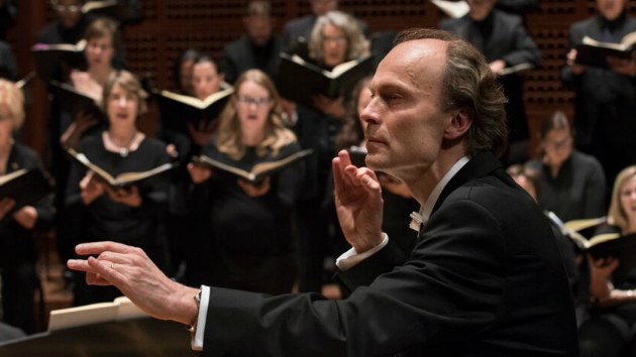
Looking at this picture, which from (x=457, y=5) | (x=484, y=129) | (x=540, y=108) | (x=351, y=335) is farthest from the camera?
(x=540, y=108)

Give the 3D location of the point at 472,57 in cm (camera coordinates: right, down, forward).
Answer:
(31, -24, 187)

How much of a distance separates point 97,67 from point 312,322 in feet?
15.6

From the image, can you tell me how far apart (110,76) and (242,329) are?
4.23 meters

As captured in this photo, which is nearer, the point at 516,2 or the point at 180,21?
the point at 516,2

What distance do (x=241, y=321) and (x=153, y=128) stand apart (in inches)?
258

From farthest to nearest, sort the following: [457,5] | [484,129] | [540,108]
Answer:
[540,108]
[457,5]
[484,129]

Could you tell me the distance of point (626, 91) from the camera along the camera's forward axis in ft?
18.8

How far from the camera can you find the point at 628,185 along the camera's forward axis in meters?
4.99

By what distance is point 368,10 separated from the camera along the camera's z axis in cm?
786

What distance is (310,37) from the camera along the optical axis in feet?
19.6

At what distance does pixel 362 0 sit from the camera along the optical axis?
25.8ft

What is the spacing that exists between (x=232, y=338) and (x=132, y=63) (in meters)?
6.99

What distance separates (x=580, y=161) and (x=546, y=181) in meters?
0.23

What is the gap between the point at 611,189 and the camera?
593 cm

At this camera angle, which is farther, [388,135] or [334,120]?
[334,120]

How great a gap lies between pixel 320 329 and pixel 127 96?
412cm

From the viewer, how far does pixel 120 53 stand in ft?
20.5

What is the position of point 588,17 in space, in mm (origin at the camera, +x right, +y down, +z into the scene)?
(2152, -1283, 7426)

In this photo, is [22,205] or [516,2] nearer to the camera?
[22,205]

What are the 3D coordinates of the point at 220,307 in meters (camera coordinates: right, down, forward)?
(-0.17, 0.22, 1.59)

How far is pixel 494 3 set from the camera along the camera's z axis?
227 inches

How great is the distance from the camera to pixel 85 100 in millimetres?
5637
